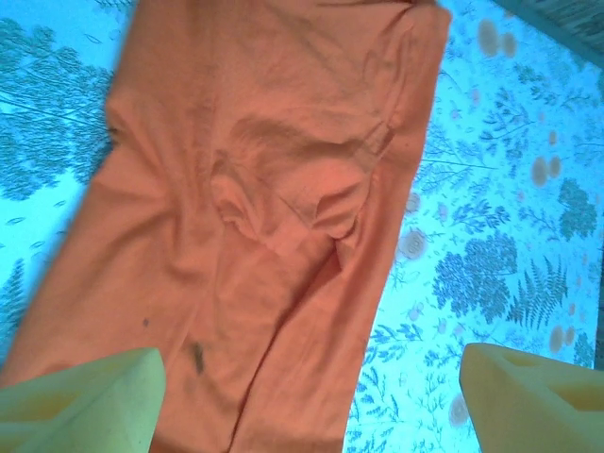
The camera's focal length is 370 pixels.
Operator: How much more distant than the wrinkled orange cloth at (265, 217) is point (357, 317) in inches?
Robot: Approx. 2.3 inches
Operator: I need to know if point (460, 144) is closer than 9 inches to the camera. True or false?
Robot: False
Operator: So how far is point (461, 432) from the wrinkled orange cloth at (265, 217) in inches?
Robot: Approx. 13.5 inches
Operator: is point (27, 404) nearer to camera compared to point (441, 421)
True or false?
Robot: True
